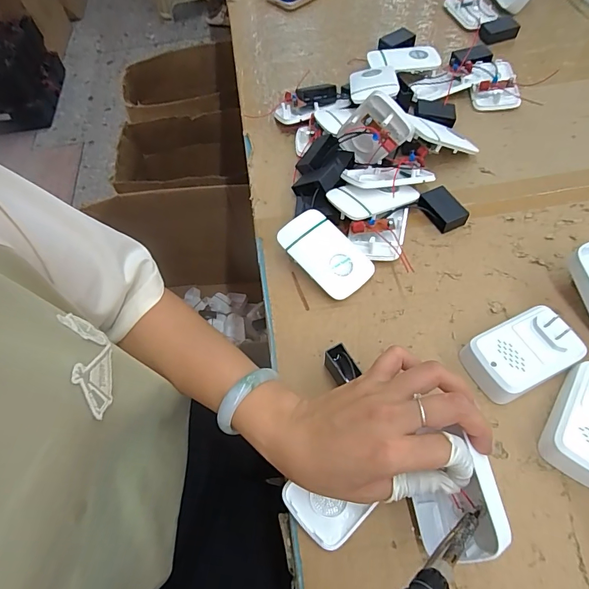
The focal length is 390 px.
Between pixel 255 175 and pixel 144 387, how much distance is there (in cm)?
29.7

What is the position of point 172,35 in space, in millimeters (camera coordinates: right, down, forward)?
(-674, -1418, 2228)

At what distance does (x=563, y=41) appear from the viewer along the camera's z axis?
0.59 metres

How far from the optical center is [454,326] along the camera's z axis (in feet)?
1.19

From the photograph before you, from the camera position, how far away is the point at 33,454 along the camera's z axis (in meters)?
0.20

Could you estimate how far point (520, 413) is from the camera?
317 millimetres

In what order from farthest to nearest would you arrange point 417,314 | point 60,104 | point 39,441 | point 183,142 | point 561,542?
point 60,104 → point 183,142 → point 417,314 → point 561,542 → point 39,441

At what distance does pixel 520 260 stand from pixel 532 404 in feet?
0.50

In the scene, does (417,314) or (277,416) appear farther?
(417,314)

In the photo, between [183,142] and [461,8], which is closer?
[461,8]

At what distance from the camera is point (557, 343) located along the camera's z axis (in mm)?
318

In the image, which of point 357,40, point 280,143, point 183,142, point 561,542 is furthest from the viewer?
point 183,142

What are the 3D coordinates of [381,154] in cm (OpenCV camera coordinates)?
(9.6, -15.4, 44.3)

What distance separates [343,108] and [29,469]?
0.50 meters

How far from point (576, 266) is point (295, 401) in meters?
0.27

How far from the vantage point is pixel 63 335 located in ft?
0.74

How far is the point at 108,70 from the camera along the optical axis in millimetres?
2058

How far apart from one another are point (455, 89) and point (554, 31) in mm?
238

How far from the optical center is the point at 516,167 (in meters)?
0.46

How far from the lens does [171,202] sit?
1.07 m

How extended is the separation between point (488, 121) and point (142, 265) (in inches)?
18.20

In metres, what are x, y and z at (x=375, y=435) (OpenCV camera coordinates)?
(0.050, 0.087, 0.237)

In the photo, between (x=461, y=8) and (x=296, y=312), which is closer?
(x=296, y=312)
